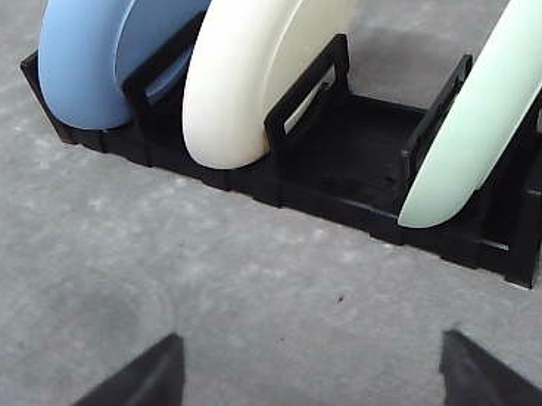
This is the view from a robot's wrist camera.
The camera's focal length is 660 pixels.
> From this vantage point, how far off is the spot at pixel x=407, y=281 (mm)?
Approximately 402mm.
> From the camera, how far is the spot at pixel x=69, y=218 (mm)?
Close to 504mm.
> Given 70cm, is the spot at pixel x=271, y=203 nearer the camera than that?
Yes.
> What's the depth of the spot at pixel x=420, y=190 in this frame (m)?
It's roughly 0.32m from the lens.
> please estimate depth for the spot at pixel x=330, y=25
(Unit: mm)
It's 442mm away.
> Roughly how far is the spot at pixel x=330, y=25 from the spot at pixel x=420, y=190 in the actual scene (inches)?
7in
